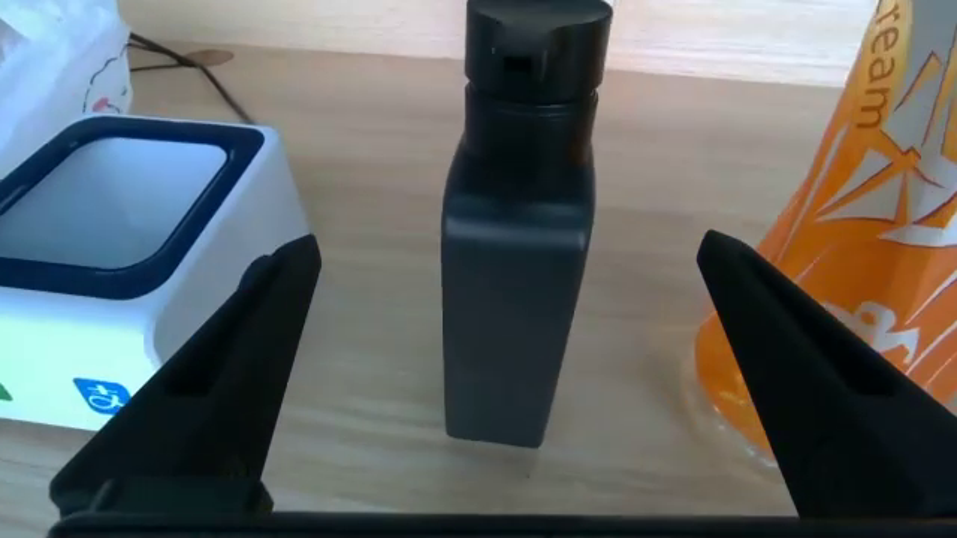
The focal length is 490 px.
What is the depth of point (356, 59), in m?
0.46
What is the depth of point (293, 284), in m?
0.10
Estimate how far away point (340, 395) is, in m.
0.19
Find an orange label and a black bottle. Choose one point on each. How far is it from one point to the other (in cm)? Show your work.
Orange label: pixel (851, 284), depth ≈ 12.5 cm
Black bottle: pixel (521, 256), depth ≈ 10.7 cm
Gap in the image plane ≈ 8.7 cm
Depth gap = 12.5 - 10.7 = 1.8 cm
Distance = sqrt(gap in the image plane^2 + depth gap^2) = sqrt(8.7^2 + 1.8^2) = 8.9 cm
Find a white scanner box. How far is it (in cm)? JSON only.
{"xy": [118, 284], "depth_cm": 14.8}
